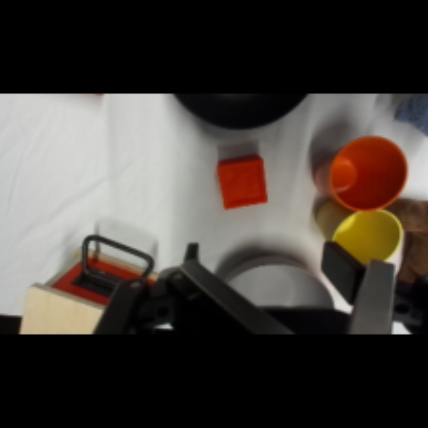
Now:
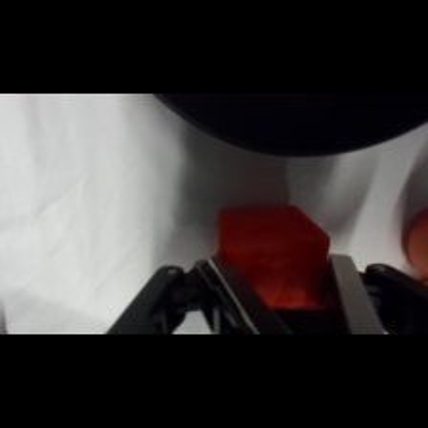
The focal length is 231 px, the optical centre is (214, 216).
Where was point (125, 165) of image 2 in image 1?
[168, 143]
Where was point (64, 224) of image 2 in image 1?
[136, 176]
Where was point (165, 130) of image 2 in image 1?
[188, 125]
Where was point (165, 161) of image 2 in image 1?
[188, 141]
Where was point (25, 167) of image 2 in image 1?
[119, 146]
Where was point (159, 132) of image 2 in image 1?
[185, 126]
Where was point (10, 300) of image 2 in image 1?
[104, 223]
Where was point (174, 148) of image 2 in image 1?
[192, 134]
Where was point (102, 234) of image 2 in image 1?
[155, 181]
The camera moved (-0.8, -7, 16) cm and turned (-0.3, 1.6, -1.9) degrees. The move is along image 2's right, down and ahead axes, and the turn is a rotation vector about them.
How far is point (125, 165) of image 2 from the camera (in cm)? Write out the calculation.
Match in image 1: (168, 143)
Lens distortion: small
Without the rotation = (168, 143) rotated by (0.3, -1.6, 1.9) degrees = (164, 140)
Disparity in x = 164 - 125 = 39 px
Pixels from centre = 164 - 214 = -50 px
Depth = (focal length * move right - pixels from centre * move ahead) / disparity = (231 * (-0.8) - (-50) * 16) / 39 = (-184.8 - (-800)) / 39 = 615.2 / 39 = 15.8 cm
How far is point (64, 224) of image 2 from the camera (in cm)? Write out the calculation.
Match in image 1: (136, 176)
Lens distortion: small
Without the rotation = (136, 176) rotated by (0.3, -1.6, 1.9) degrees = (130, 172)
Disparity in x = 130 - 64 = 66 px
Pixels from centre = 130 - 214 = -84 px
Depth = (focal length * move right - pixels from centre * move ahead) / disparity = (231 * (-0.8) - (-84) * 16) / 66 = (-184.8 - (-1344)) / 66 = 1159.2 / 66 = 17.6 cm
